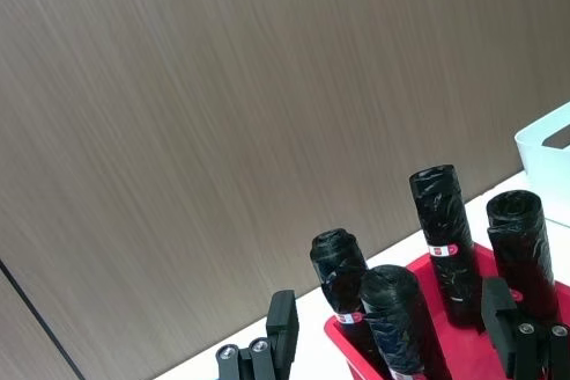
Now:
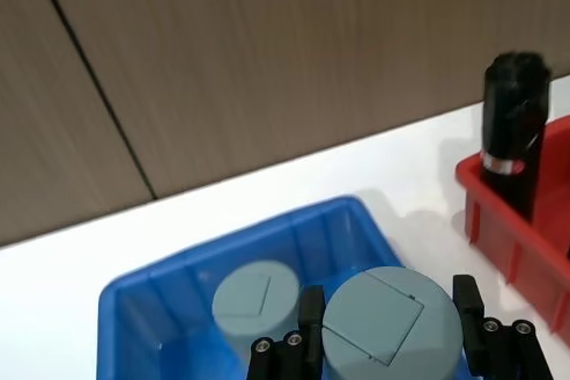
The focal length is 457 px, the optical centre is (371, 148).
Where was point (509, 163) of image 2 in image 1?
[349, 316]
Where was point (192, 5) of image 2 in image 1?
[111, 237]
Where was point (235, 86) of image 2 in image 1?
[158, 290]
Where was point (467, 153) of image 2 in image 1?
hidden
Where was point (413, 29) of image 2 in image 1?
[301, 209]
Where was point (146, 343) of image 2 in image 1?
out of view
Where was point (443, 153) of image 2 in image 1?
hidden
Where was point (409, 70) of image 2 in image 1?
[309, 240]
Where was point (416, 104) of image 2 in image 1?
hidden
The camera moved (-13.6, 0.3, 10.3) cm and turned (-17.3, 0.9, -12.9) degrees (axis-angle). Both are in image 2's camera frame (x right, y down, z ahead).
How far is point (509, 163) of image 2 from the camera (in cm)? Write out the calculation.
Same point in image 1: (349, 316)
Lens distortion: small
Corrected for the turn = (349, 316) rotated by (17.3, -0.9, 12.9) degrees = (323, 163)
Shift in x = 323 - 509 = -186 px
Pixels from centre = 323 - 371 = -48 px
Depth = (focal length · move right - pixels from centre · move ahead) / shift = (457 · (-13.6) - (-48) · 10.3) / (-186) = (-6215.2 - (-494.4)) / (-186) = -5720.8 / (-186) = 30.8 cm
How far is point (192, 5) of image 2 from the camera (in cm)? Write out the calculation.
Same point in image 1: (111, 237)
Lens distortion: small
Corrected for the turn = (111, 237) rotated by (17.3, -0.9, 12.9) degrees = (102, 37)
Shift in x = 102 - 192 = -90 px
Pixels from centre = 102 - 371 = -269 px
Depth = (focal length · move right - pixels from centre · move ahead) / shift = (457 · (-13.6) - (-269) · 10.3) / (-90) = (-6215.2 - (-2770.7)) / (-90) = -3444.5 / (-90) = 38.3 cm
